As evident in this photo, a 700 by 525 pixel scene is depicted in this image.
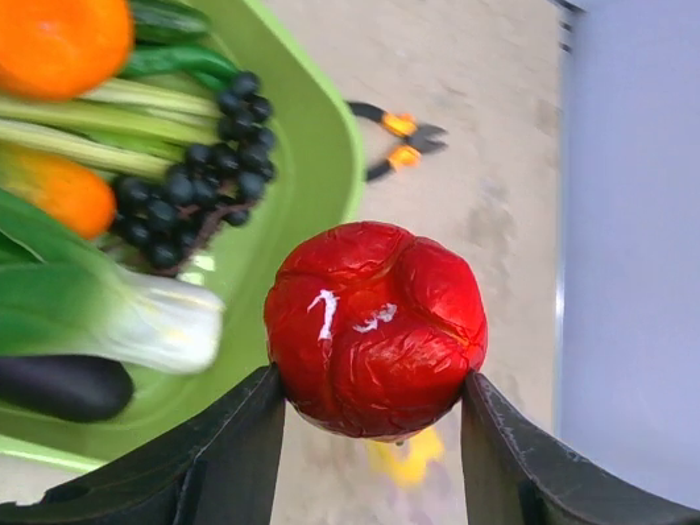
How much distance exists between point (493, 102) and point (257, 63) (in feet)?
1.103

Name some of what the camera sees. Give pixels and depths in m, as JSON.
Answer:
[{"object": "red pepper", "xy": [375, 325], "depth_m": 0.132}]

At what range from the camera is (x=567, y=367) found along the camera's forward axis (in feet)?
2.540

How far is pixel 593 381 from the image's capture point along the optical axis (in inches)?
29.28

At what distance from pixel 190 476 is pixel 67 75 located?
279 millimetres

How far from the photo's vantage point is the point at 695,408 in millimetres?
643

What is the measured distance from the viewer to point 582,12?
2.564 feet

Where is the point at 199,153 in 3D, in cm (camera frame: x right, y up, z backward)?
(-9.5, 6.9, -37.6)

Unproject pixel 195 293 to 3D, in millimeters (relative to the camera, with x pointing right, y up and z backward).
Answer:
(-95, -20, -365)

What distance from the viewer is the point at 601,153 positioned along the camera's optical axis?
75.3 centimetres

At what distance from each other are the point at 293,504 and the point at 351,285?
38.2 centimetres

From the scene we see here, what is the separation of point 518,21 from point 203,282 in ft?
1.642

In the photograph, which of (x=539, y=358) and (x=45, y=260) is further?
(x=539, y=358)

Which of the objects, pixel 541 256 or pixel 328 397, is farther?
pixel 541 256

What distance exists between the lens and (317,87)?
394 mm

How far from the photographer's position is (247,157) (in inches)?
14.79

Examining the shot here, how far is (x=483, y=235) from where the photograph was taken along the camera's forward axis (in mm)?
624

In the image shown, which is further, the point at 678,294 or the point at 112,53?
the point at 678,294
